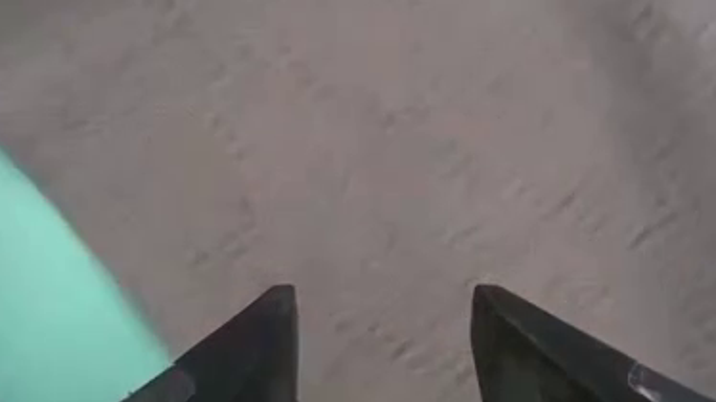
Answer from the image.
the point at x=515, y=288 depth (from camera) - 8.0 inches.
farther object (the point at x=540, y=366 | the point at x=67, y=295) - The point at x=67, y=295.
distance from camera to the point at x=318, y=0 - 7.6 inches.
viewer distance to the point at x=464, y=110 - 7.8 inches.
